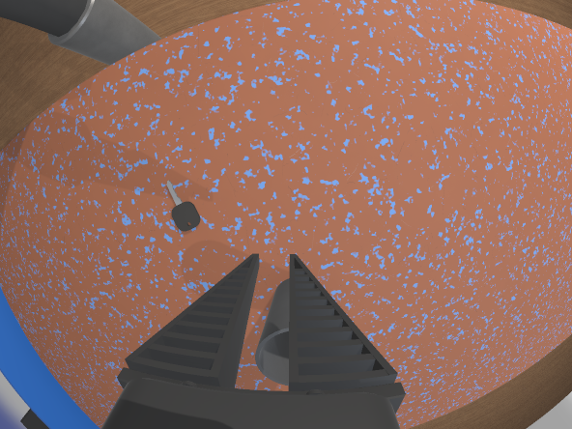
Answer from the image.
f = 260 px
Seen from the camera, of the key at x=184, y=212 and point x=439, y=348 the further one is point x=439, y=348.
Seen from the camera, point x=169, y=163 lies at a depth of 23.6cm.
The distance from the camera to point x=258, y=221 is 24.9cm.
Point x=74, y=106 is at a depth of 21.8cm.
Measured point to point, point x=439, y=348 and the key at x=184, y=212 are 37.8cm apart.
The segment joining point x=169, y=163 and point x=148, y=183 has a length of 3.3cm.
